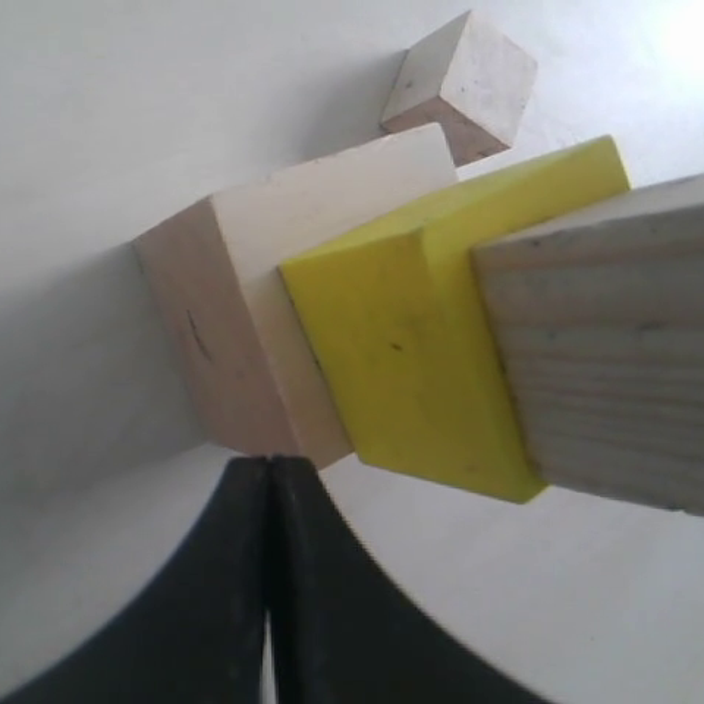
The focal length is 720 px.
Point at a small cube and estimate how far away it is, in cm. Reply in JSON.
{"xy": [465, 79], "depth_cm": 27.3}
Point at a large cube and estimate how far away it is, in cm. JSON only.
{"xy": [210, 260], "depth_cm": 19.7}
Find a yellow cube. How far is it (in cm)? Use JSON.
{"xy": [386, 297], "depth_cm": 15.3}
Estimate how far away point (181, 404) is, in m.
0.26
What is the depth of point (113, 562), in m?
0.25
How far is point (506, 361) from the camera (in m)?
0.14
